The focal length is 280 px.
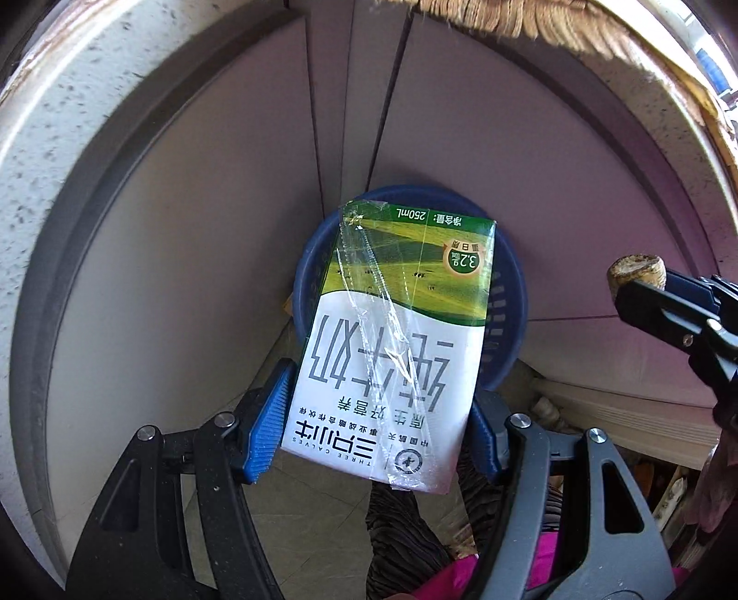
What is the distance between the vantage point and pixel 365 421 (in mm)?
85

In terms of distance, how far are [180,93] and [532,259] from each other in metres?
0.353

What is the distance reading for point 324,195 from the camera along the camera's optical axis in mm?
380

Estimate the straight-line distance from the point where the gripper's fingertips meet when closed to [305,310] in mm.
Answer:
139

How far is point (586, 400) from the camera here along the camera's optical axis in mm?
517

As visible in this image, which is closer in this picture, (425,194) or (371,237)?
(371,237)

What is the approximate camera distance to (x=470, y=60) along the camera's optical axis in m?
0.134

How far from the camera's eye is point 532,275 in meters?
0.325

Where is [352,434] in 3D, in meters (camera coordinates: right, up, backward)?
(-0.006, -0.046, -0.085)

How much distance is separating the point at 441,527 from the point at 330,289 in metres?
1.051

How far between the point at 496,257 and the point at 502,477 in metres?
0.281

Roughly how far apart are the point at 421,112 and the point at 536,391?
34.32 inches

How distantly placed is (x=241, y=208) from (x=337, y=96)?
0.135 metres

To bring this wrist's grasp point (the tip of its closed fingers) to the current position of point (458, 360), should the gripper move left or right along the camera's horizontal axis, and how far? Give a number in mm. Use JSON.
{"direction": "right", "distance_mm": 28}

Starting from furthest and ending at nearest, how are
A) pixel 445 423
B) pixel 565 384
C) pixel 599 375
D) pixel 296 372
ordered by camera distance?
pixel 565 384 > pixel 599 375 > pixel 296 372 > pixel 445 423

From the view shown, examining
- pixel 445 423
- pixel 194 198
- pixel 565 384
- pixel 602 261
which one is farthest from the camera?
pixel 565 384

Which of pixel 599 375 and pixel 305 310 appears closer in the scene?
pixel 305 310

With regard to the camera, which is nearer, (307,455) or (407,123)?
(307,455)

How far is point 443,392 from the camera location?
8.4cm

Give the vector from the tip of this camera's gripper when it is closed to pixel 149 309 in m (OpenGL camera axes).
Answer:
(-0.149, 0.024, -0.020)

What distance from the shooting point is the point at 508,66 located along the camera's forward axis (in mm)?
121

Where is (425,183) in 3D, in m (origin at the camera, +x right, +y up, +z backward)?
(0.063, 0.124, -0.302)

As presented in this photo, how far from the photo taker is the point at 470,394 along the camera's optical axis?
0.277 feet

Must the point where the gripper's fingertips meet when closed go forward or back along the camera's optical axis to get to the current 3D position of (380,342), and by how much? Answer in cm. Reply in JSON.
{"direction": "back", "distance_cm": 3.9}

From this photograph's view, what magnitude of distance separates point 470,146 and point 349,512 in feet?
3.088

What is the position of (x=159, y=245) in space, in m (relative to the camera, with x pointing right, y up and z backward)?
(-0.124, 0.028, -0.132)

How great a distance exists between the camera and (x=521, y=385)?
774mm
